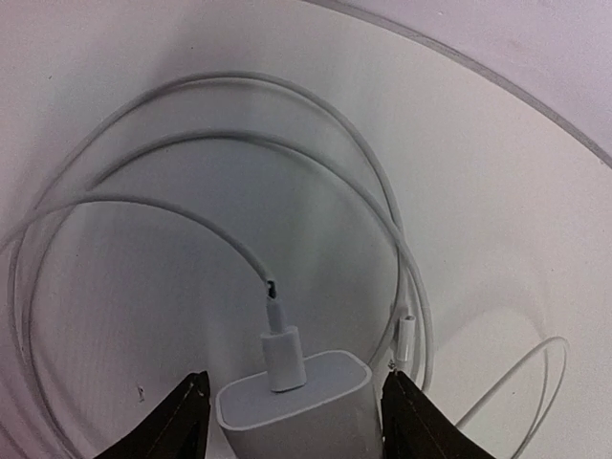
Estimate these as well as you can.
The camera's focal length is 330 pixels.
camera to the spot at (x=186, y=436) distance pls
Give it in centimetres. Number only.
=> 6.9
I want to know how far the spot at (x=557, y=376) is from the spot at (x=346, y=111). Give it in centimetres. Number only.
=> 17.8
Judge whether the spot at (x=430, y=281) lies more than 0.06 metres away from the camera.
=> Yes.
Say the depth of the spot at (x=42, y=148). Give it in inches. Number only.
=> 3.9
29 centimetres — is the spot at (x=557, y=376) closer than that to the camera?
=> Yes.
